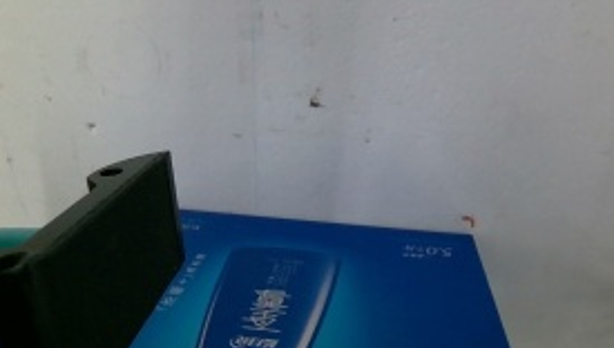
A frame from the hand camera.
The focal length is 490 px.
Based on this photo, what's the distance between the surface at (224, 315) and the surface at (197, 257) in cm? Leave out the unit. 6.0
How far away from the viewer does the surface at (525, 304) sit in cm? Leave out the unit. 35.2
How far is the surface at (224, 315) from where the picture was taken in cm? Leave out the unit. 25.1
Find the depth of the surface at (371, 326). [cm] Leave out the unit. 24.3
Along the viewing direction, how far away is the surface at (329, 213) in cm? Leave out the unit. 34.7
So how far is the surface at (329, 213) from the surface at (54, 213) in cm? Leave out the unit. 20.2
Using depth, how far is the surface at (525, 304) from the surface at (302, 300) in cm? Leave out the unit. 19.3
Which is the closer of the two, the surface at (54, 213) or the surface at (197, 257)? surface at (197, 257)
